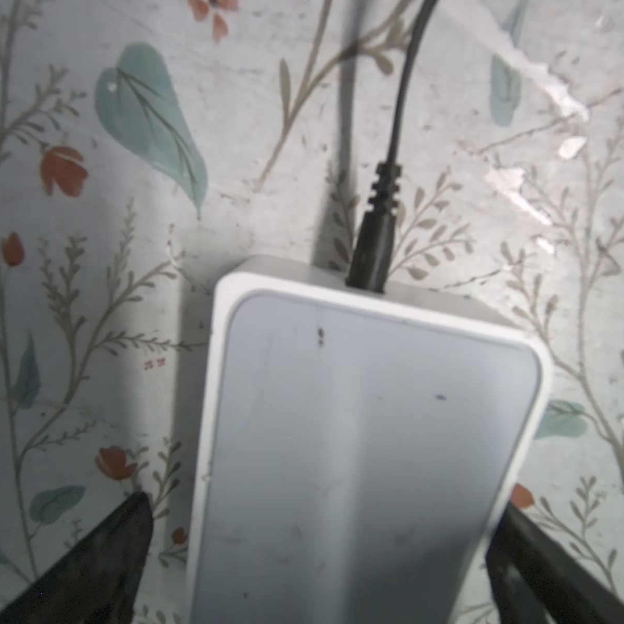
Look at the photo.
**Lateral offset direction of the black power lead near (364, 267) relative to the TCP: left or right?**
It's right for the black power lead near (364, 267).

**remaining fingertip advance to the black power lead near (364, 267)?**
Around 8 millimetres to go.

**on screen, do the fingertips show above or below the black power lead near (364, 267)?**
The fingertips appear below the black power lead near (364, 267) in the photo.

